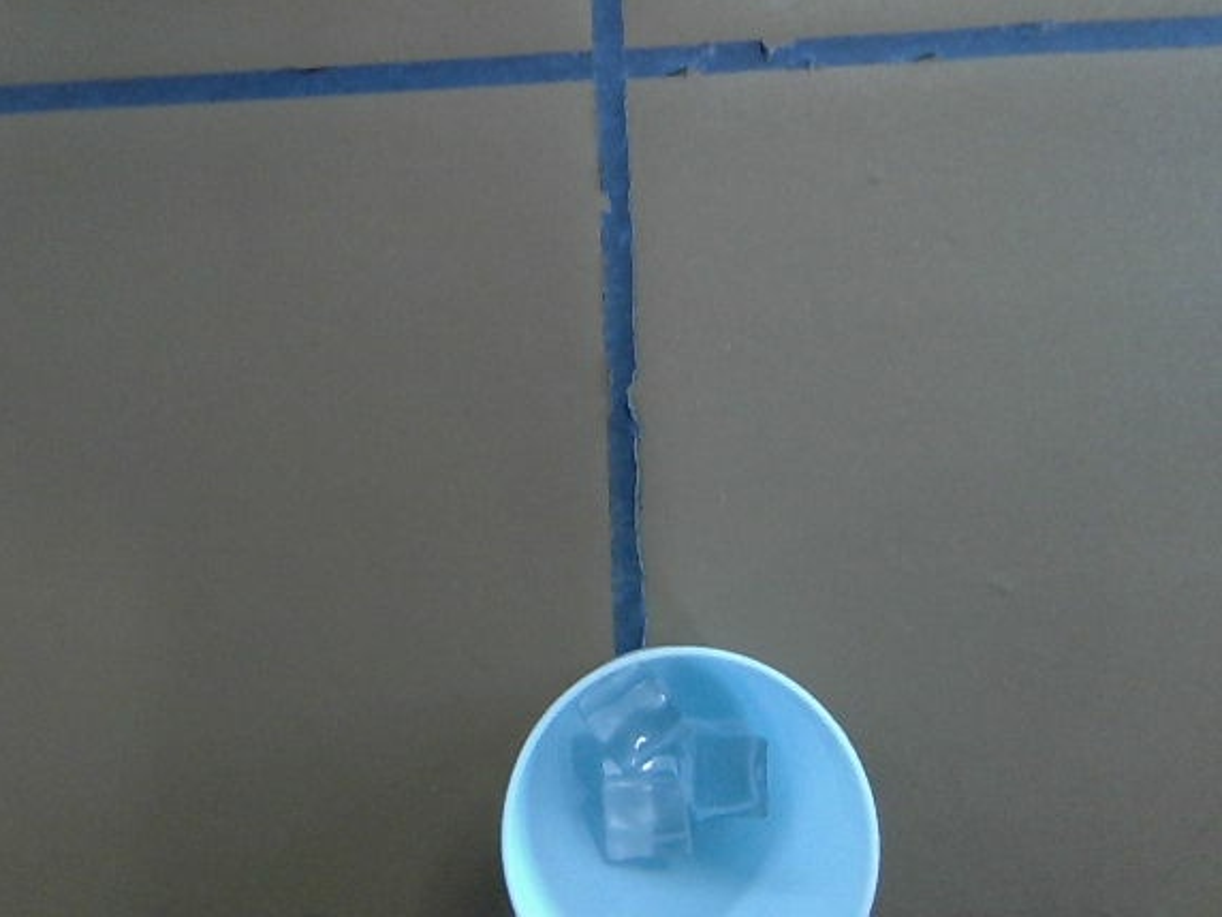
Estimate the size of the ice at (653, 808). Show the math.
Actual size ≈ 2.3 cm
Opposite edges: (603, 813), (686, 805)
Size in pixels = √((686 - 603)² + (813 - 805)²) = 83 px
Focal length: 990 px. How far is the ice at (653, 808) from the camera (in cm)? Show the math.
Depth = focal length × actual size / size in pixels = 990 × 2.3 / 83 = 27.4 cm
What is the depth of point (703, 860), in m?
0.265
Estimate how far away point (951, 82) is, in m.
0.303
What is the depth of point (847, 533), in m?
0.289
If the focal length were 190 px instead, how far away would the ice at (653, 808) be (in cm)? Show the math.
Depth = focal length × actual size / size in pixels = 190 × 2.3 / 83 = 5.3 cm
